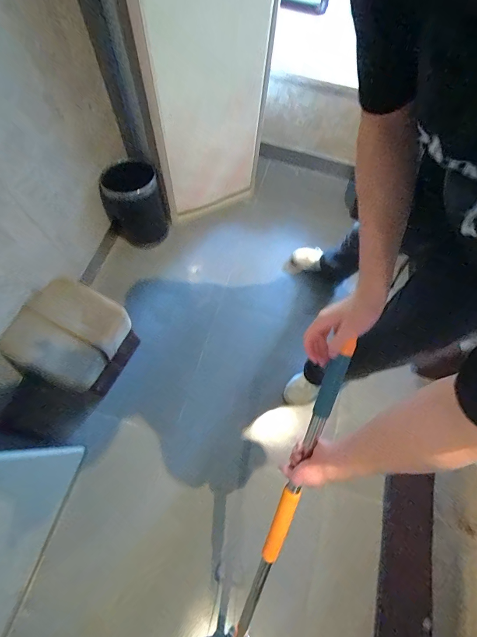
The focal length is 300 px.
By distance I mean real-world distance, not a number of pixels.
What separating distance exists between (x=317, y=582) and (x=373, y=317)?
1.07 metres

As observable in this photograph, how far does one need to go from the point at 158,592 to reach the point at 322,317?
101.2 centimetres

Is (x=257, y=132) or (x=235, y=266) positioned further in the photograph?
(x=235, y=266)

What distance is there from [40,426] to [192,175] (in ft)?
3.69

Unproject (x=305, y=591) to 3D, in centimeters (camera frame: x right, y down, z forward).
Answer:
(22.5, 91.4, 99.9)

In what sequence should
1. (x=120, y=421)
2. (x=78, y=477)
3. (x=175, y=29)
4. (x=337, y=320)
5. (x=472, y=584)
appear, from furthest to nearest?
1. (x=120, y=421)
2. (x=78, y=477)
3. (x=175, y=29)
4. (x=472, y=584)
5. (x=337, y=320)

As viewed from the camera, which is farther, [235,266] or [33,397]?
[235,266]

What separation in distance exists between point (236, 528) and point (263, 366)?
615 mm

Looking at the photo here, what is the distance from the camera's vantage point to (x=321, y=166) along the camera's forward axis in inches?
64.68

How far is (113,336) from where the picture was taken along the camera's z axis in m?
1.01

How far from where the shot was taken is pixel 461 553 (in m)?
0.69

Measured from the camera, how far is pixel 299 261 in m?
1.37

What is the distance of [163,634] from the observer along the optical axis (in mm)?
881

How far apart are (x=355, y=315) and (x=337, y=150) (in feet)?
4.26

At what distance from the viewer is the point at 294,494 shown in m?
0.57

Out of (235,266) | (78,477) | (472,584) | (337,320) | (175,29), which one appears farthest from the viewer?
(235,266)

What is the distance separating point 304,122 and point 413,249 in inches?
48.72

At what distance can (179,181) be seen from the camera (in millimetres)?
1242

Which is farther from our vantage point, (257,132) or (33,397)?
(257,132)

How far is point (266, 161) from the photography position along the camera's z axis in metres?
1.56

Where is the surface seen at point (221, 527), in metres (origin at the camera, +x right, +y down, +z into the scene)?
(-0.058, 0.717, 1.023)

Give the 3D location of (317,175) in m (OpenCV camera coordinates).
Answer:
(0.438, -0.794, 1.654)

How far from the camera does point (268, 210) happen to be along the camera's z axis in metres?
1.63
